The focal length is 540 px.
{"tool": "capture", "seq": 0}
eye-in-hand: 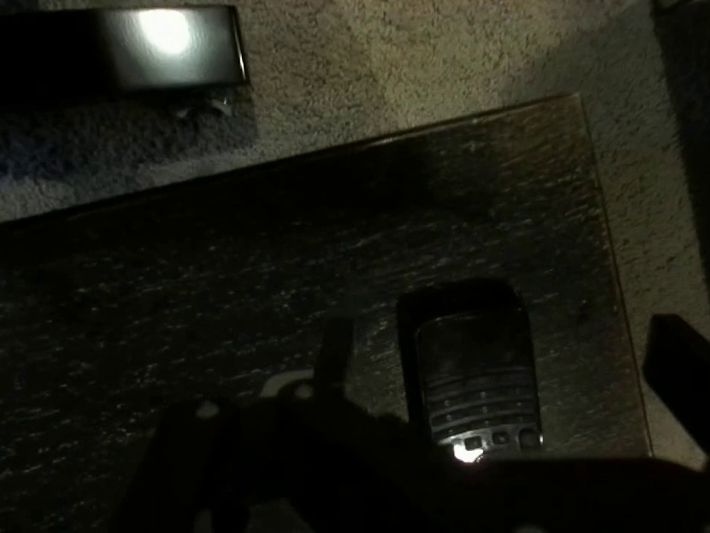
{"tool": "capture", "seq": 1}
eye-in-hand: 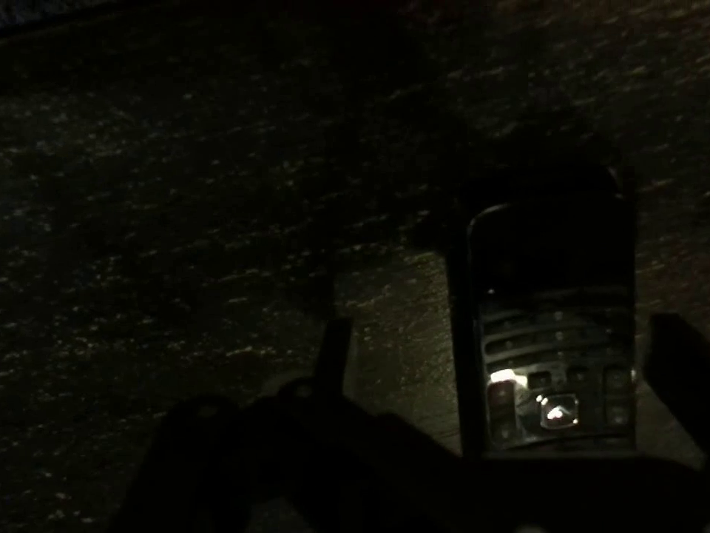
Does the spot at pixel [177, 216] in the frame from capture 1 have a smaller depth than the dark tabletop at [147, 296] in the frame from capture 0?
Yes

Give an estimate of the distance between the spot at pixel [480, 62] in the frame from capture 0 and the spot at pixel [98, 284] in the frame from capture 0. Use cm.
About 53 cm

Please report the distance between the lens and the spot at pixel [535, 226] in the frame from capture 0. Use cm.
About 24 cm

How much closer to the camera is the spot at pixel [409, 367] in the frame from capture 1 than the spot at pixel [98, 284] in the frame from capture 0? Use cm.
4 cm

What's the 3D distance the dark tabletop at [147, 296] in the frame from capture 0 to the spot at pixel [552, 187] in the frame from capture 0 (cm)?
About 18 cm

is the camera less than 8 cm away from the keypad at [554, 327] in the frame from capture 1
No

